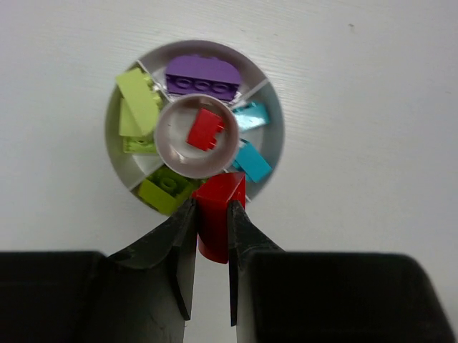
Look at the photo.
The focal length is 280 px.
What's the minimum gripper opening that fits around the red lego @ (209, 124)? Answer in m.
approximately 0.018 metres
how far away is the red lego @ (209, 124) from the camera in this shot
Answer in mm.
approximately 218 millimetres
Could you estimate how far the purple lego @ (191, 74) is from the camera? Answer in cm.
approximately 22.7 centimetres
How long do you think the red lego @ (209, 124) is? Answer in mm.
approximately 30 millimetres
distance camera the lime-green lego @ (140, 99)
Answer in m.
approximately 0.203 metres
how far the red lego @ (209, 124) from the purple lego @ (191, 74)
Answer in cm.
approximately 4.6 centimetres
